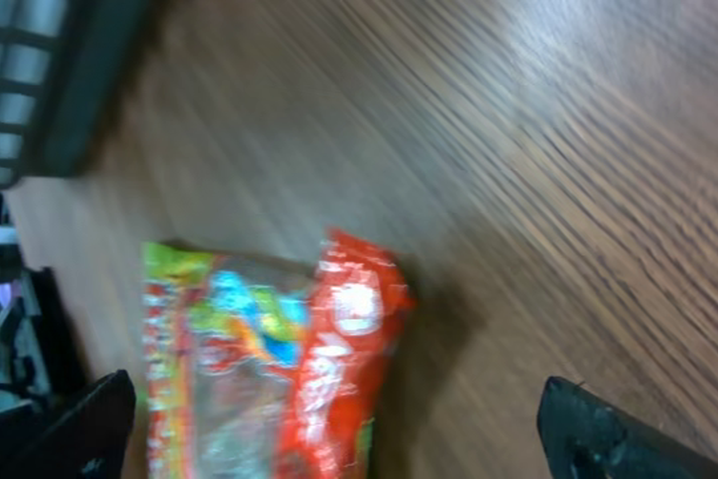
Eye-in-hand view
(1) From the wrist cam's point of view, where is the candy bag @ (x=359, y=301) relative to the gripper's aim, horizontally and vertically? Reply in plain English.
Solution: 7 millimeters right and 3 millimeters up.
(2) Distance the end effector must still advance to come level with the candy bag @ (x=359, y=301)? Reply in plain English.
Solution: Around 34 millimeters to go.
